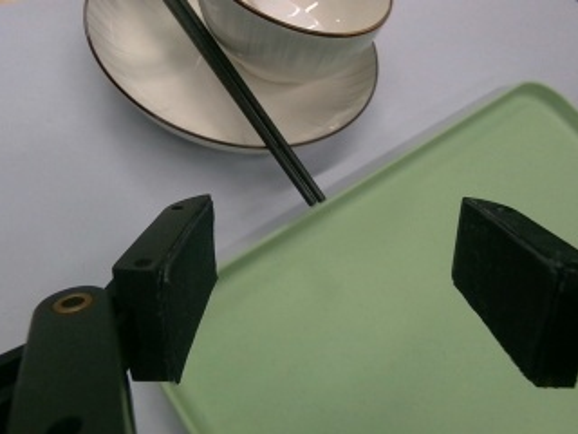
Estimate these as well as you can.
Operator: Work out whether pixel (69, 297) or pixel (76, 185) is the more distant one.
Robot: Pixel (76, 185).
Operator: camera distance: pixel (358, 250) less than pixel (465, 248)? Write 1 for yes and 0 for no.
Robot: 0
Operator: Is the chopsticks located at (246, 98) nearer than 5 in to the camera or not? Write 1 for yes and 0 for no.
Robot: 0
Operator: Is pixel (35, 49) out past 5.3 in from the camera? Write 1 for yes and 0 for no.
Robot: 1
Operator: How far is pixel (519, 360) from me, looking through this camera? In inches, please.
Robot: 3.1 in.
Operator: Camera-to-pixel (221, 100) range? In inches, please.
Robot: 9.5 in.
